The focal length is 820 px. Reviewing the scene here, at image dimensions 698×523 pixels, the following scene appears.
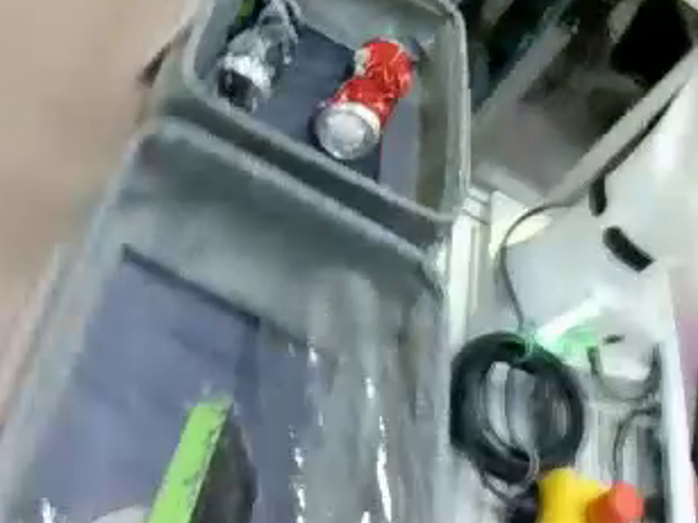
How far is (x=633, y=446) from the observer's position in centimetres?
84.6

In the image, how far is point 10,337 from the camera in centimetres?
44.5

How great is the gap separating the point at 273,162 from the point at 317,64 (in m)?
0.217

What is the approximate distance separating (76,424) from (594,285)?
539 millimetres

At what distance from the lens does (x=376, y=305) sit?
1.826 feet

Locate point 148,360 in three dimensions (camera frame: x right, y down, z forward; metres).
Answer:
(-0.119, 0.060, 0.481)

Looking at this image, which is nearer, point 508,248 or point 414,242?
point 414,242

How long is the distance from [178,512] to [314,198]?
39.5 centimetres

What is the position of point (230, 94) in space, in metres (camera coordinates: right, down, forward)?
(-0.092, -0.129, 0.625)

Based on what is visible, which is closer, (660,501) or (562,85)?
(660,501)

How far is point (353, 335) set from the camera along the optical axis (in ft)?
1.814

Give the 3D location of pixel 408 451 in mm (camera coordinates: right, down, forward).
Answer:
(34, 111, 471)

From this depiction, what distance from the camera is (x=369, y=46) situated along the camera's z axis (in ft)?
2.240

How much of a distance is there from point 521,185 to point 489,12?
0.519 meters

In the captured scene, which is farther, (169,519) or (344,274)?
(344,274)

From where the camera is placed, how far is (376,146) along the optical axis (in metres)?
0.685

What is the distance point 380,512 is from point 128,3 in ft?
1.469

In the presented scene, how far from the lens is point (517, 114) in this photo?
2.591m

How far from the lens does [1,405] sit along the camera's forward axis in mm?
352

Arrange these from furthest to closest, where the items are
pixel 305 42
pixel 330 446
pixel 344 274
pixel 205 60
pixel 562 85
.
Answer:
pixel 562 85, pixel 305 42, pixel 205 60, pixel 344 274, pixel 330 446

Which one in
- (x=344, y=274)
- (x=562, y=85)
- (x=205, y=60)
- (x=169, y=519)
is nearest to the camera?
(x=169, y=519)

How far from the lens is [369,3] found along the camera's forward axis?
742mm

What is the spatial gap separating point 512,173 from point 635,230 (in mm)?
1667
